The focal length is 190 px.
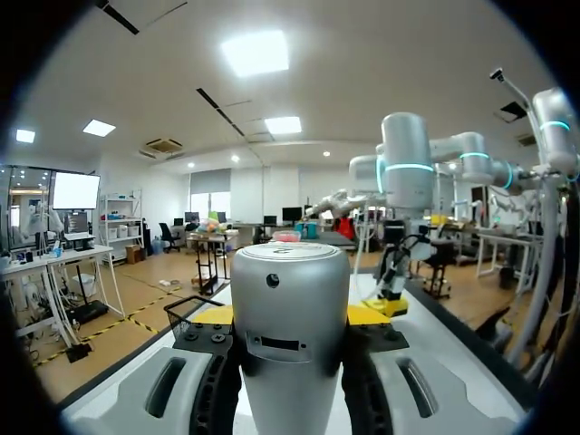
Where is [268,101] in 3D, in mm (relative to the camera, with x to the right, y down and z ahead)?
(-371, -1758, 2344)

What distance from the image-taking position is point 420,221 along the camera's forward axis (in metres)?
0.29

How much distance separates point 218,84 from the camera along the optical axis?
1.77 metres

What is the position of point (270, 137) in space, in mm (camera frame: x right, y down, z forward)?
(-497, -1801, 3679)

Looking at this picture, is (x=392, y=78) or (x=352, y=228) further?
(x=352, y=228)

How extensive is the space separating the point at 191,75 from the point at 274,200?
12.270 feet

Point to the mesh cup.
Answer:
(188,311)

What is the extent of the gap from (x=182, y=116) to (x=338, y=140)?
10.197 ft

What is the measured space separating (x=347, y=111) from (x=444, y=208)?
11.270 feet

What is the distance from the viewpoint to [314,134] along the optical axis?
3.60m

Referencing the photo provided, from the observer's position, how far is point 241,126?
3.08m

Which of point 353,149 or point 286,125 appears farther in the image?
point 353,149

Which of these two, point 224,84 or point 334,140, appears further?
point 334,140

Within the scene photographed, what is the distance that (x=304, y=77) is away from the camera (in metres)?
1.80

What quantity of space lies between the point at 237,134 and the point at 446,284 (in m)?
4.49

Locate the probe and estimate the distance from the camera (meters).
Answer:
(290, 308), 0.064 meters

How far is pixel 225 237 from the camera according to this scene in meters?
2.21

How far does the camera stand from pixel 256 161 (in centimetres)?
484.6

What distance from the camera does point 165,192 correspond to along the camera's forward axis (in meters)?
4.57
